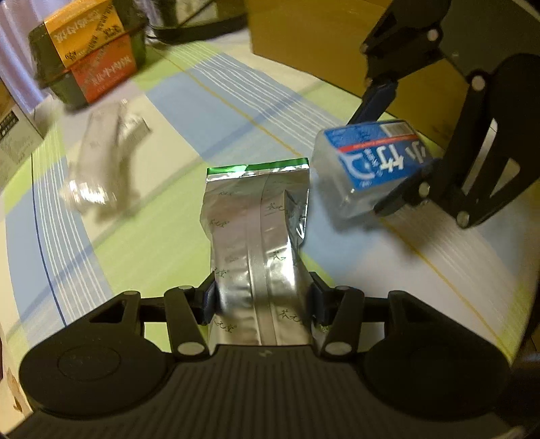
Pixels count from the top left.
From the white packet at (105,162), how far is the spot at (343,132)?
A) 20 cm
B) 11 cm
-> A) 20 cm
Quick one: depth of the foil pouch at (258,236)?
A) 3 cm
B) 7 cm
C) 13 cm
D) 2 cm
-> C) 13 cm
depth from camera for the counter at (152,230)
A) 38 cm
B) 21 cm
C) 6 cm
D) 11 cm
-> B) 21 cm
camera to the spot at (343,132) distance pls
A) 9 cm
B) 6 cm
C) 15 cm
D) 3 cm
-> C) 15 cm
